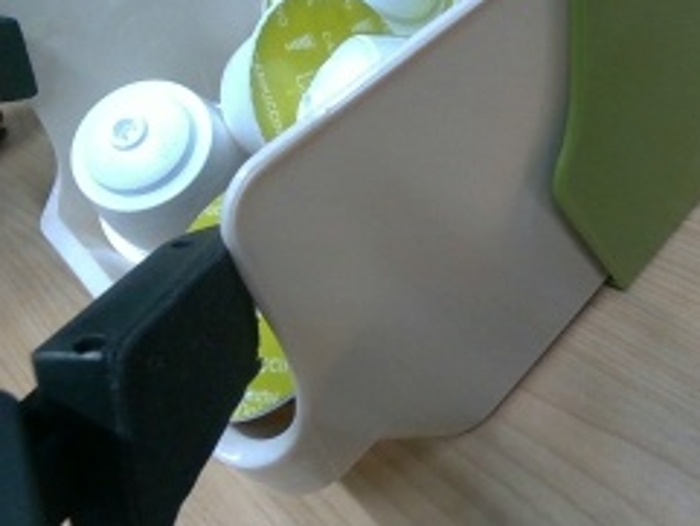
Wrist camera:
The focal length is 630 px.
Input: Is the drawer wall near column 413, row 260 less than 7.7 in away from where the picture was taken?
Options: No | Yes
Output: Yes
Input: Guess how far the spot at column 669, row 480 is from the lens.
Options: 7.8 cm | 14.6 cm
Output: 14.6 cm
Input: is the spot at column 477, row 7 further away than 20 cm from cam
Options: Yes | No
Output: No
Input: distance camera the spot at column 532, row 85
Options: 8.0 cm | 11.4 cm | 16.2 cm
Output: 11.4 cm
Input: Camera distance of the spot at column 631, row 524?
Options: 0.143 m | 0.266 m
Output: 0.143 m
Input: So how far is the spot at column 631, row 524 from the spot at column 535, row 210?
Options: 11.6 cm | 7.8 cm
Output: 7.8 cm
